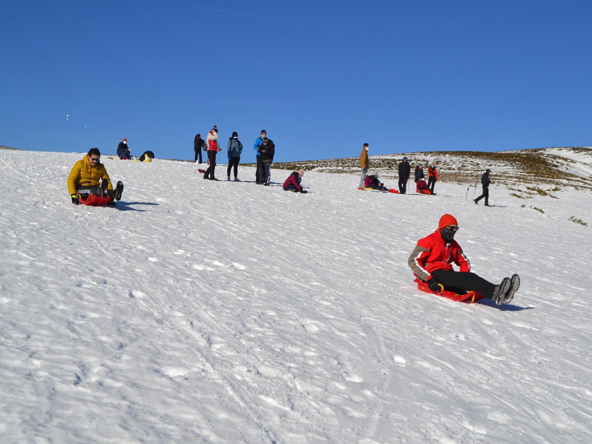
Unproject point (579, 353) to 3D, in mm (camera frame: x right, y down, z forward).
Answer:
(3041, 1415, 5395)

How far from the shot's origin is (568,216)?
2373 centimetres

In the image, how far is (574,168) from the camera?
77967 mm

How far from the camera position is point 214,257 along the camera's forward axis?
733 centimetres

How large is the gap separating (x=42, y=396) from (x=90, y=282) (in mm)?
2476

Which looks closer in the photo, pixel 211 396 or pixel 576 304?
pixel 211 396

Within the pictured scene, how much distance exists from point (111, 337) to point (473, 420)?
2825mm

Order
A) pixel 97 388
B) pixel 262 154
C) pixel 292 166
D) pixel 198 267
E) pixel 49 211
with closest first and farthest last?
pixel 97 388 < pixel 198 267 < pixel 49 211 < pixel 262 154 < pixel 292 166

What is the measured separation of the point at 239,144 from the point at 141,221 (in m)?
8.43

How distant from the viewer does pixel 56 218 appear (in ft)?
27.8

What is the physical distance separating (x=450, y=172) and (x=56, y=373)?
58.9 metres

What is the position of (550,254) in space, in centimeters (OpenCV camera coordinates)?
(630, 82, 1244)

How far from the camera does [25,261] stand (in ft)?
18.7

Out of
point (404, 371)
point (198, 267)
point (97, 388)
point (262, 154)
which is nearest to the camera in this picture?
point (97, 388)

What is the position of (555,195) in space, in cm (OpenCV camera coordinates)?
(1748, -177, 3386)

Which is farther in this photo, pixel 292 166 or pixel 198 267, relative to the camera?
pixel 292 166

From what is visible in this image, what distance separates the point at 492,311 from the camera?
6645 mm

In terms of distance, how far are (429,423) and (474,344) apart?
207cm

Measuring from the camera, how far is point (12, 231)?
7094 millimetres

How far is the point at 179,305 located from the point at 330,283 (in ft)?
8.50

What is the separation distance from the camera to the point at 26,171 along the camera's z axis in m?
15.1

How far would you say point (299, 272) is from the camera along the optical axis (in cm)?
731

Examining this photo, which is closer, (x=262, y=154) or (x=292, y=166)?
(x=262, y=154)
